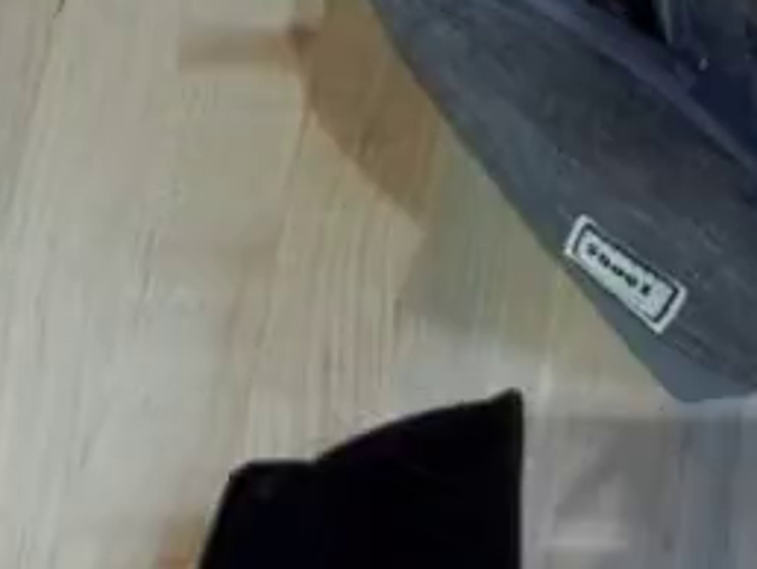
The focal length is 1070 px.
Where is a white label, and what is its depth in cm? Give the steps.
Location: (602, 256)
Edge pixels: (572, 230), (676, 316)
Size in pixels = √((676 − 572)² + (316 − 230)²) = 135 px
Real size ≈ 3.8 cm
Distance = focal length × real size / size in pixels = 1070 × 3.8 / 135 = 30.1 cm
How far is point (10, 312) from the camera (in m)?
0.35
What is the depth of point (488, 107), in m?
0.29
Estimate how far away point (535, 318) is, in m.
0.34
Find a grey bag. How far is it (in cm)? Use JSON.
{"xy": [641, 136], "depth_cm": 26.5}
